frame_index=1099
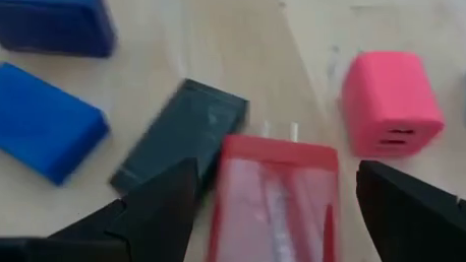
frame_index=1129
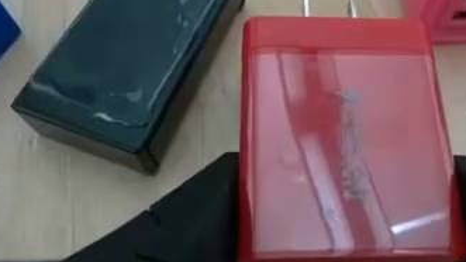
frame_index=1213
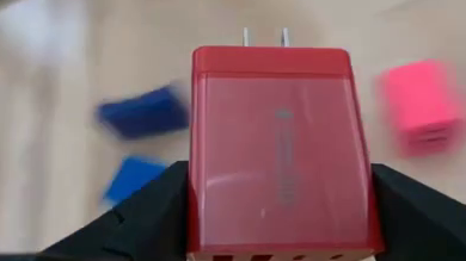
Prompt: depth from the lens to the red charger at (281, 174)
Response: about 8.9 centimeters

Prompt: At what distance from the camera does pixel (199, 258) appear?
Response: about 8.6 centimeters

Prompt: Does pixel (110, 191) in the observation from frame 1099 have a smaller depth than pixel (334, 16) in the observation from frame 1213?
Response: yes

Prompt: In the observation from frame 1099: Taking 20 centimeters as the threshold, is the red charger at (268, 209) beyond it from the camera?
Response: no

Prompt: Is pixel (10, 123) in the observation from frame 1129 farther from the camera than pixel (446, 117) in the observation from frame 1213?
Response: no

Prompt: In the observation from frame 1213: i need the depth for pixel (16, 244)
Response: about 27.9 centimeters

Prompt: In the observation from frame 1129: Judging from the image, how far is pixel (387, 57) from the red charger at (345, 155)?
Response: about 2.5 centimeters

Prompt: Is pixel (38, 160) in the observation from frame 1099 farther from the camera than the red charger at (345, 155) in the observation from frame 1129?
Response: yes

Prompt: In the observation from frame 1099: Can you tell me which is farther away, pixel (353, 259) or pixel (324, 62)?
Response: pixel (324, 62)

